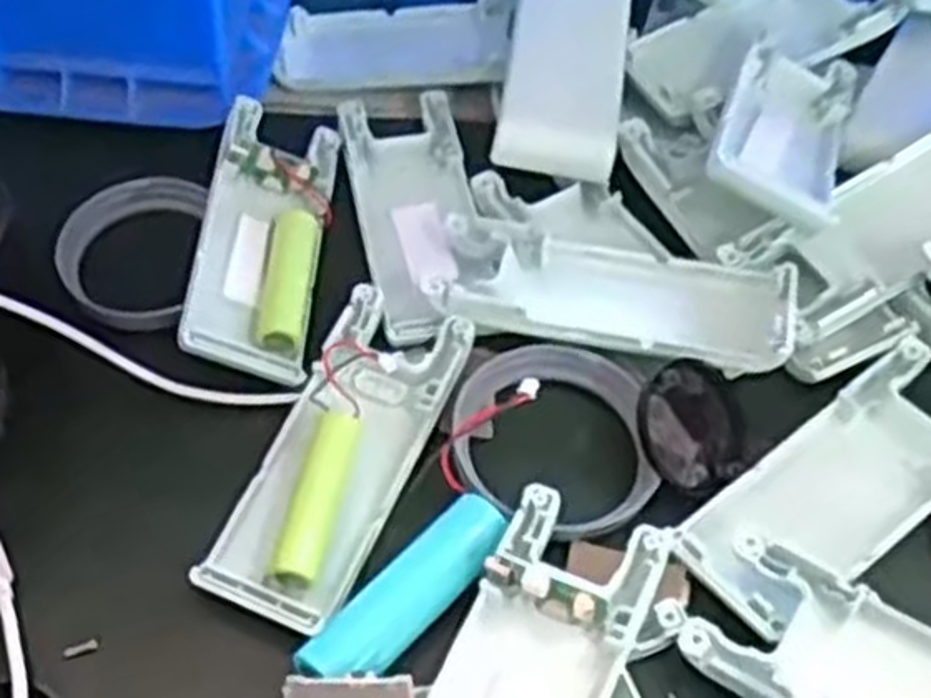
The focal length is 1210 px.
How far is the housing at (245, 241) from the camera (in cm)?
38.5
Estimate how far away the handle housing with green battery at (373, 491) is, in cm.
34.1
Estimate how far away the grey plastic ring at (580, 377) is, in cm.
34.2
